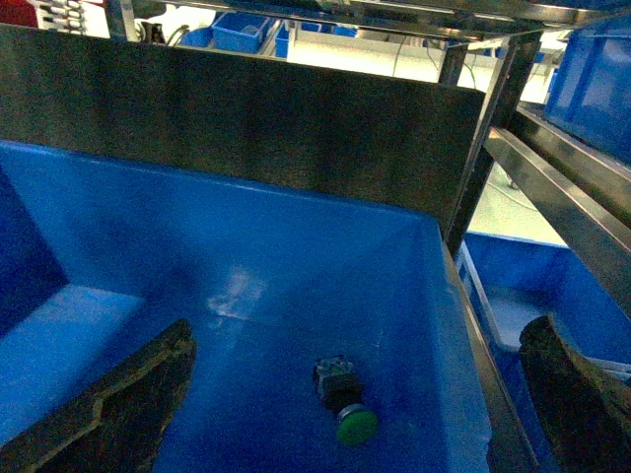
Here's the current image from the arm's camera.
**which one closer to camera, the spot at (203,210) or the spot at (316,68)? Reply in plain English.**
Depth-wise, of the spot at (203,210) and the spot at (316,68), the nearer is the spot at (316,68).

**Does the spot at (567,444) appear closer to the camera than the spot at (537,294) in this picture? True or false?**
true

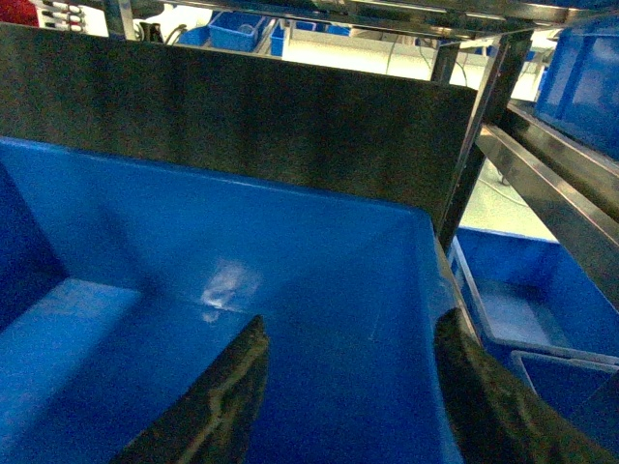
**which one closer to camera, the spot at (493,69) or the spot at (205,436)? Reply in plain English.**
Depth-wise, of the spot at (493,69) and the spot at (205,436), the nearer is the spot at (205,436).

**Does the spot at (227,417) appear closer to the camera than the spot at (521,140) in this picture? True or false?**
true

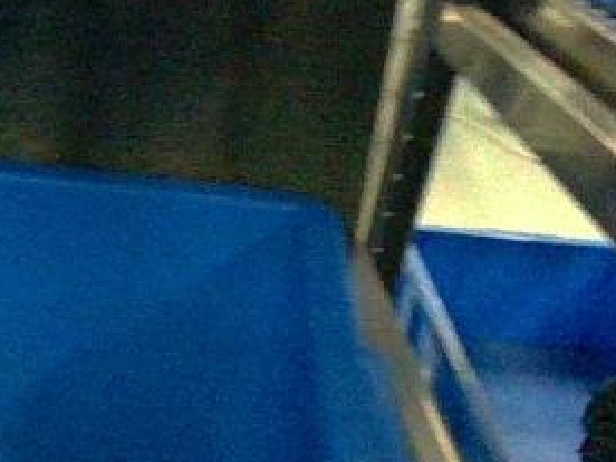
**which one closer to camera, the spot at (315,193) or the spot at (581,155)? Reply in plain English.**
Depth-wise, of the spot at (315,193) and the spot at (581,155), the nearer is the spot at (315,193).

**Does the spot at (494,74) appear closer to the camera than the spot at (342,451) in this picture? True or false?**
false

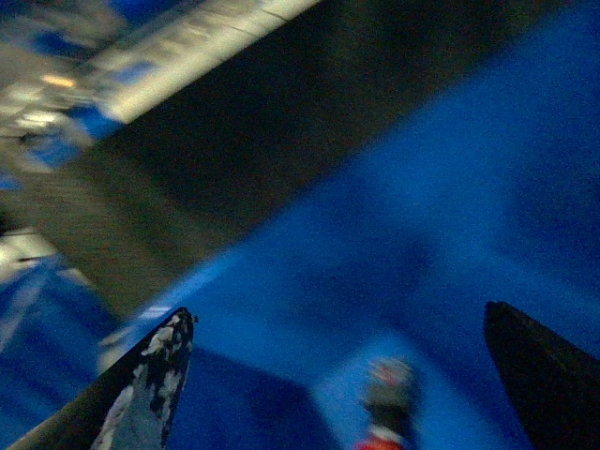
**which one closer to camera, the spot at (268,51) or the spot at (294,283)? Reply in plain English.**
Depth-wise, of the spot at (268,51) and the spot at (294,283), the nearer is the spot at (268,51).

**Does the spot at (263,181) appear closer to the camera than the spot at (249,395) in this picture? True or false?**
true

